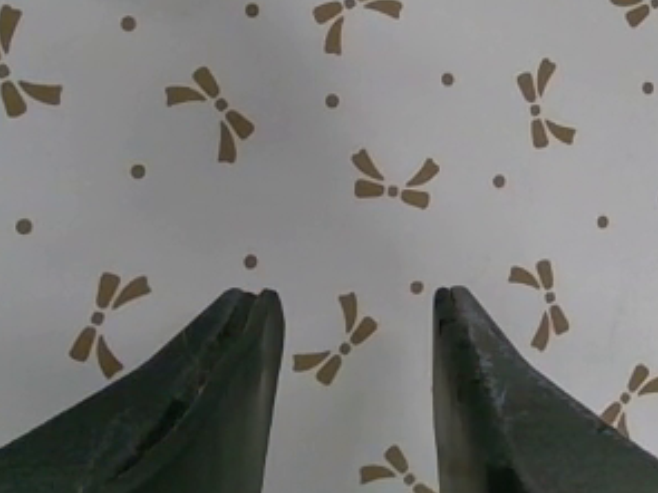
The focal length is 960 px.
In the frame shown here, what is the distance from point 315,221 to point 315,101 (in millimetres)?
23

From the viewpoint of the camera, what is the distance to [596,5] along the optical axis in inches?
7.49

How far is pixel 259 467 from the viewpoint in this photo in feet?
0.434

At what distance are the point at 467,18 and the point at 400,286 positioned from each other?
5.4 cm

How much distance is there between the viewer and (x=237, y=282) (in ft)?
0.586

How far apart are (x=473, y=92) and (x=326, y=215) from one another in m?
0.038

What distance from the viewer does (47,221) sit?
0.538 ft

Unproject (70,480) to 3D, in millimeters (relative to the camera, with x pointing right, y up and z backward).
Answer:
(-20, -18, -79)

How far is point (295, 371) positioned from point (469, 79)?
6.6 cm

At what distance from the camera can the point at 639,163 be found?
0.642 ft

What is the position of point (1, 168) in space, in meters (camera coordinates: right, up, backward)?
(-0.053, 0.013, -0.160)

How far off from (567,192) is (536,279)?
19mm

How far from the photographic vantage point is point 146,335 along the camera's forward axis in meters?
0.173

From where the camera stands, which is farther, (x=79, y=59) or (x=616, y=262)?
(x=616, y=262)

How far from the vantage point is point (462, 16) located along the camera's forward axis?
0.184 m

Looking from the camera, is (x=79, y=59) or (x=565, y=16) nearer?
(x=79, y=59)

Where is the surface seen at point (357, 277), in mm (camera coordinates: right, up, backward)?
(6, -6, -186)

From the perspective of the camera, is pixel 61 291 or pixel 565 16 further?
pixel 565 16

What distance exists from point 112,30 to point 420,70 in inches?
2.30

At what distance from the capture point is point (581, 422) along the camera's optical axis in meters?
0.093

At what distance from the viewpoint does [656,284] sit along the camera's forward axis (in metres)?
0.198
